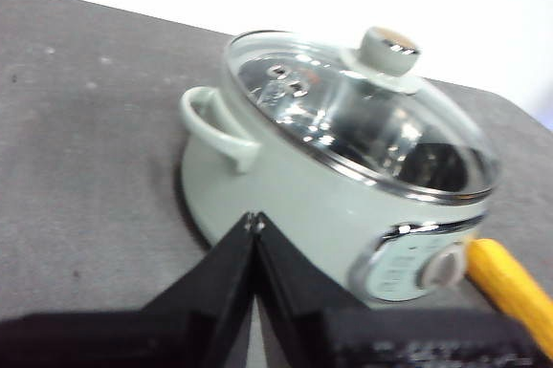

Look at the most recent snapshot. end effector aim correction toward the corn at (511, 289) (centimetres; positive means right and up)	24.3, -20.5
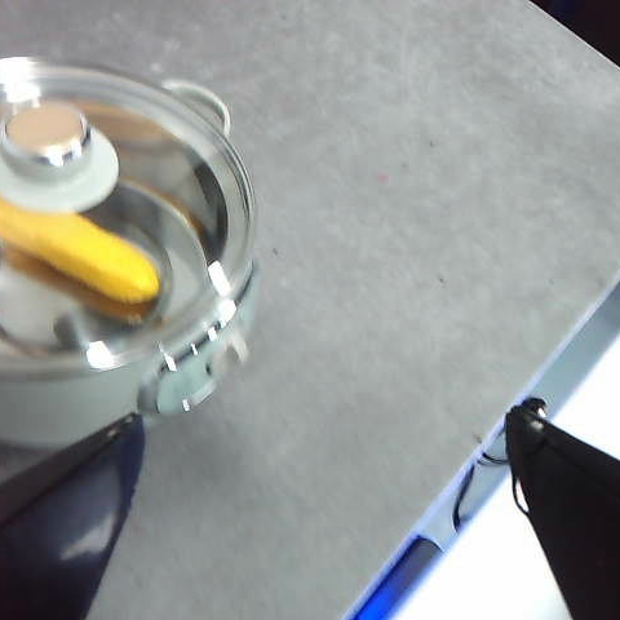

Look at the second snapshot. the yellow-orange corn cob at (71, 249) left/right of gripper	left
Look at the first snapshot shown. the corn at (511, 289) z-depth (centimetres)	41.1
